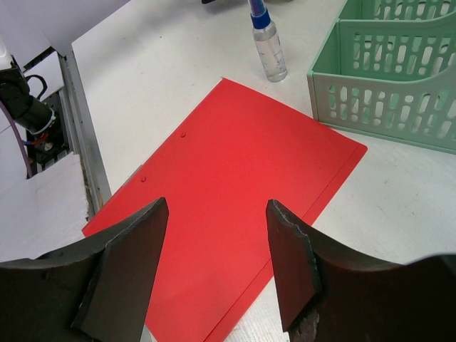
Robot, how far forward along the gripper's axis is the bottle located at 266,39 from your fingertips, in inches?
11.2 inches forward.
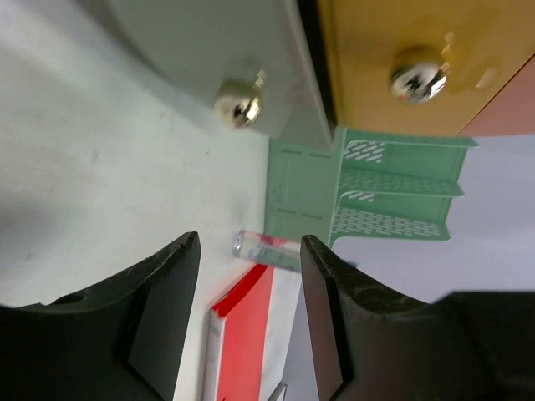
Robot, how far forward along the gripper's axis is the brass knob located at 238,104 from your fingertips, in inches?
1.9 inches forward.
